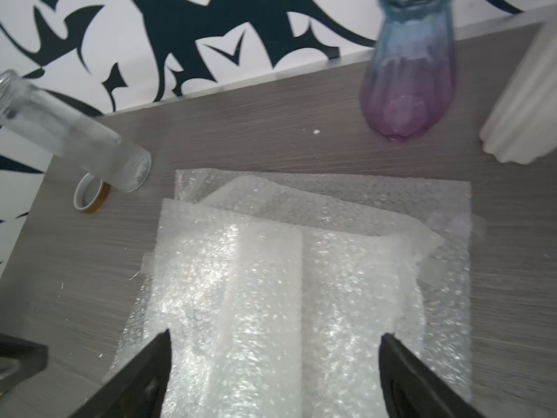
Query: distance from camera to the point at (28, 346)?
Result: Roughly 156 mm from the viewpoint.
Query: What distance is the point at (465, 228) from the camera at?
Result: Around 225 mm.
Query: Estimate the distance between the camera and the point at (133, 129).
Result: 541 mm or so.
